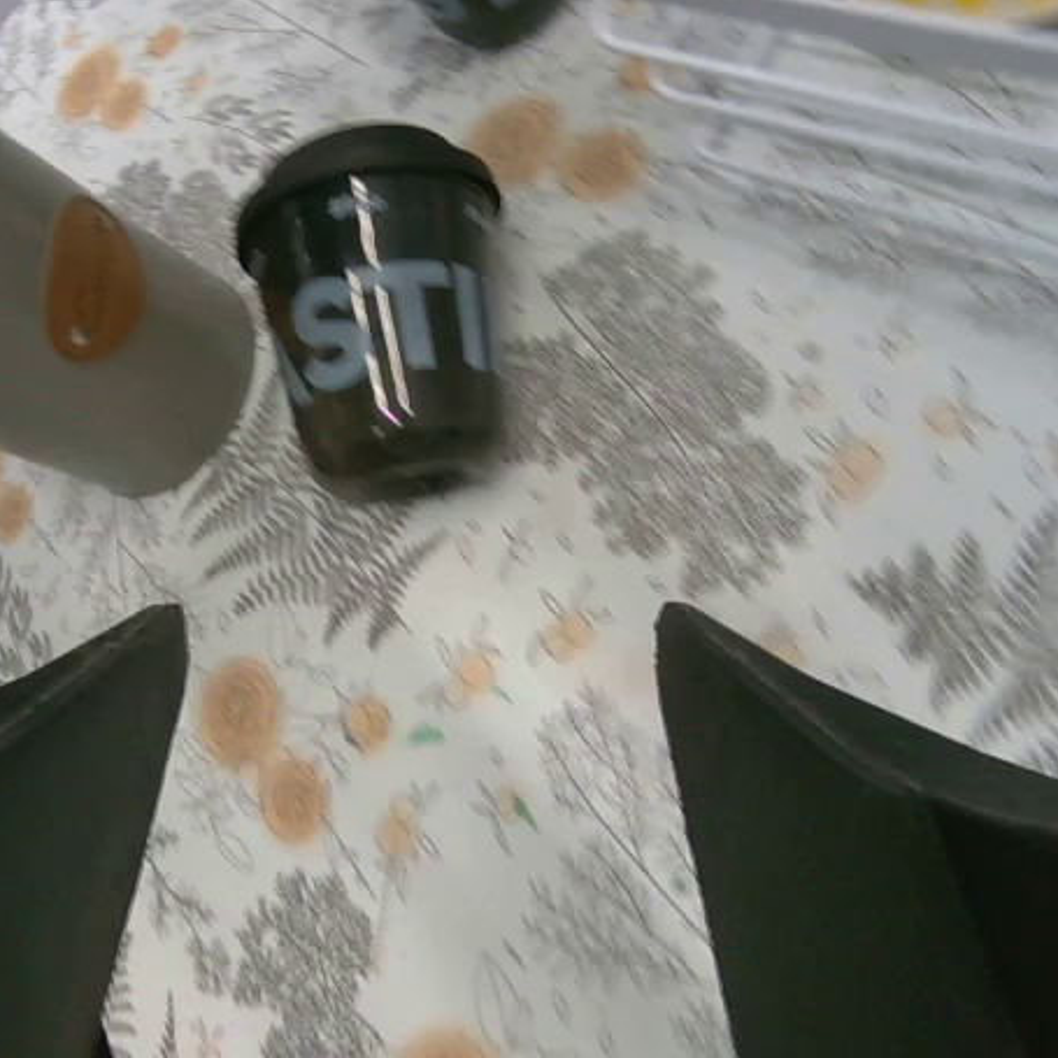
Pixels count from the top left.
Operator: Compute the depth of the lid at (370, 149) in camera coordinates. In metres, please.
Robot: Approx. 0.274 metres
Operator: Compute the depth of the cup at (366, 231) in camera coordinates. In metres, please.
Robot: Approx. 0.271 metres
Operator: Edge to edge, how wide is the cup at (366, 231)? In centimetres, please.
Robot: Approx. 7.1 centimetres
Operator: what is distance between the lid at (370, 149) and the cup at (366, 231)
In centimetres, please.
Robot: Approx. 2.6 centimetres
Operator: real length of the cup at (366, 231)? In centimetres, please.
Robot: Approx. 11.3 centimetres
